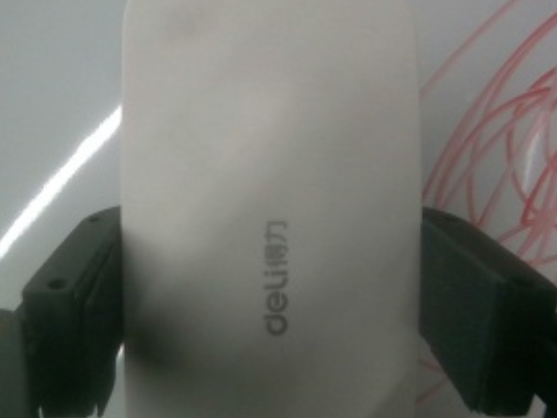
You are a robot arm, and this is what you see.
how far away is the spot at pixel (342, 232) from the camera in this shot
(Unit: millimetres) about 89 millimetres
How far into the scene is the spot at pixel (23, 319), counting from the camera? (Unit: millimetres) about 64 millimetres
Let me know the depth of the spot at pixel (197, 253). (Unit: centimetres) about 8.5 centimetres
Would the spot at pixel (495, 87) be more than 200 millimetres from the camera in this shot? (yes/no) no
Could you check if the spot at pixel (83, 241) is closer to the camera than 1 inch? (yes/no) no
